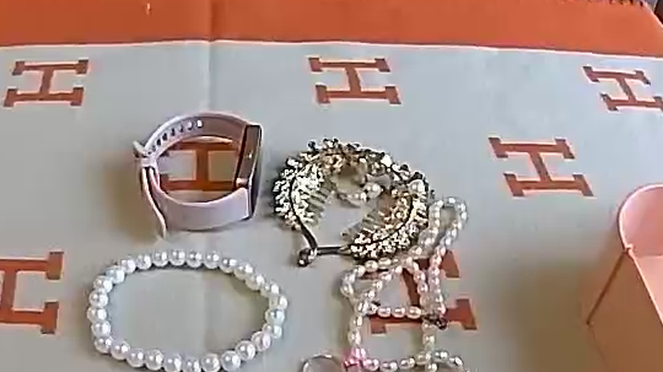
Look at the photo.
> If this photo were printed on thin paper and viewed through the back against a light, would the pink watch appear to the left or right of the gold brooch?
right
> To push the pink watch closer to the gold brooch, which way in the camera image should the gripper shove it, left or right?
right
